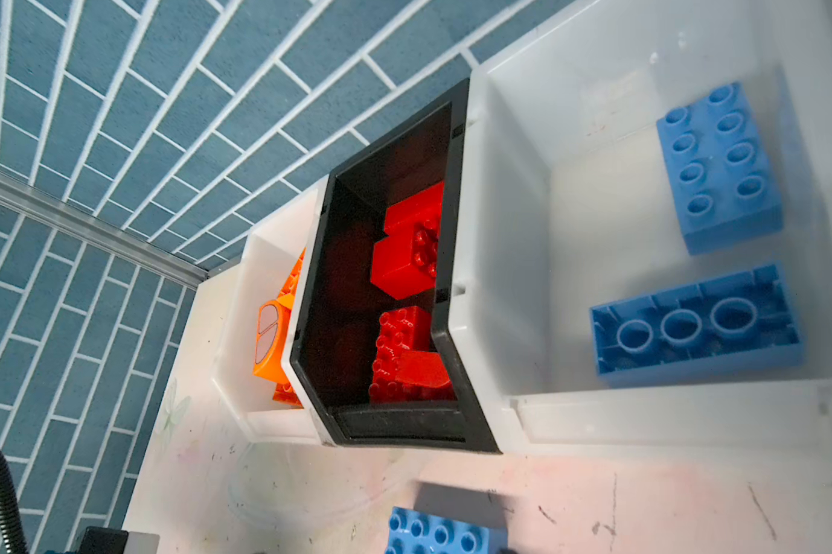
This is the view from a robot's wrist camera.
Operator: How long would the blue lego near x=726, y=193 be if I held it up to a ruler? Report lengths in cm. Format: JSON
Robot: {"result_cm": 6.6}
